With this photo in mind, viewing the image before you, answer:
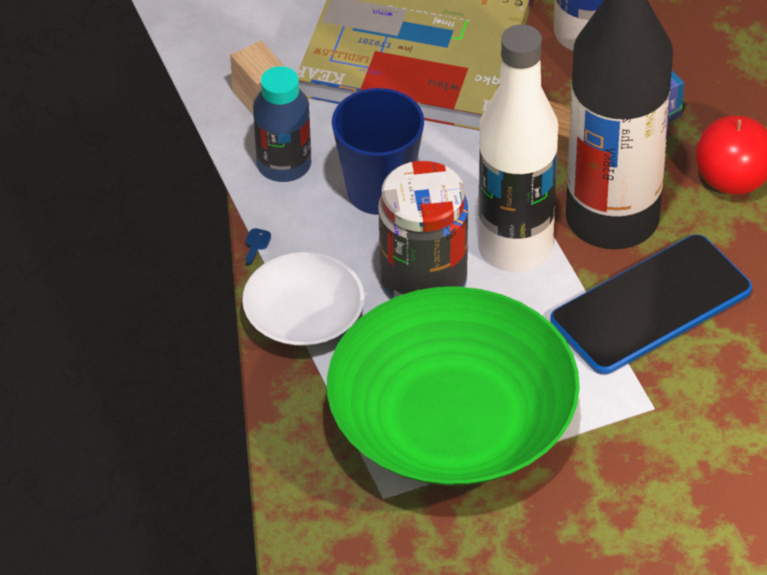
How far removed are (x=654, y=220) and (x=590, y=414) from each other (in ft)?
0.639

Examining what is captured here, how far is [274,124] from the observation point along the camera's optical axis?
2.547 m

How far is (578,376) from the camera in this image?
7.904 feet

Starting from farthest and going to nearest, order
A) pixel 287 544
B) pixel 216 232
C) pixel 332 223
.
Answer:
pixel 216 232
pixel 332 223
pixel 287 544

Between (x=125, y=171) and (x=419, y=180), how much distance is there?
1.165 m

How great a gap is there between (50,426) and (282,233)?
33.25 inches

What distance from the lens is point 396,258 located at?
2467 mm

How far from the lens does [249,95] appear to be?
8.637 feet

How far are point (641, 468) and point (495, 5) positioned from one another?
487 millimetres

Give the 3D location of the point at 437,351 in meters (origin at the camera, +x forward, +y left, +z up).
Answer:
(2.469, -0.042, -0.050)

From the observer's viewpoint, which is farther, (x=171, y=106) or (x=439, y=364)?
(x=171, y=106)

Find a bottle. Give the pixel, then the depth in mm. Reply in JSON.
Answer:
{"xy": [282, 126], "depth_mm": 2547}

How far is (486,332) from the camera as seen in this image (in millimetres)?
2469

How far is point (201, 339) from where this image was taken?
341.3cm

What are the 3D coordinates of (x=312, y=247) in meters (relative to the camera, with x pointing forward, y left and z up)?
(2.551, 0.056, 0.032)

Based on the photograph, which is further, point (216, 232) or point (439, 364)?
point (216, 232)

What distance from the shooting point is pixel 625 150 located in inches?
96.83

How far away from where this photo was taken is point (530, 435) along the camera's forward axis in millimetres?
2410
